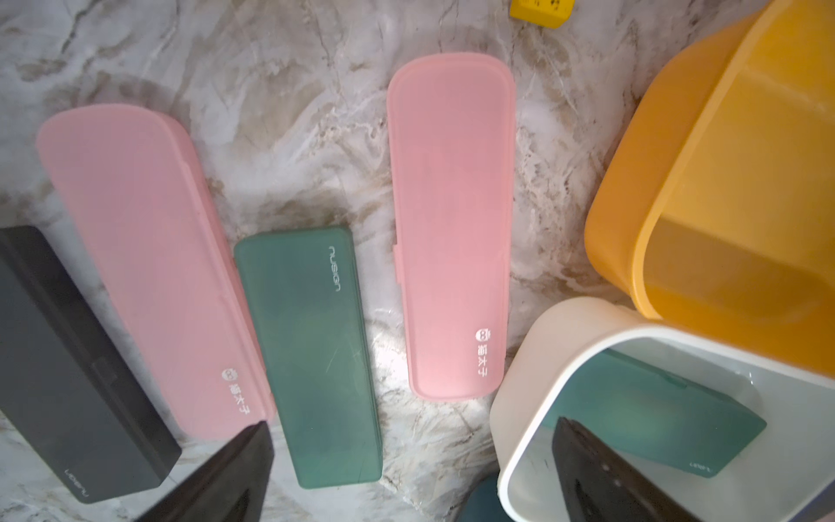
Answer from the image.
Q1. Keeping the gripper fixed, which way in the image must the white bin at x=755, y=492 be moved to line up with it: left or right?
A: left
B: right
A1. A

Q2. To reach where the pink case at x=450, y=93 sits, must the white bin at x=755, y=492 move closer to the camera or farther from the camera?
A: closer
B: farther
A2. A

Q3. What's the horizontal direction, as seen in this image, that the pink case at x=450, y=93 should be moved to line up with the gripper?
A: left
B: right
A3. A

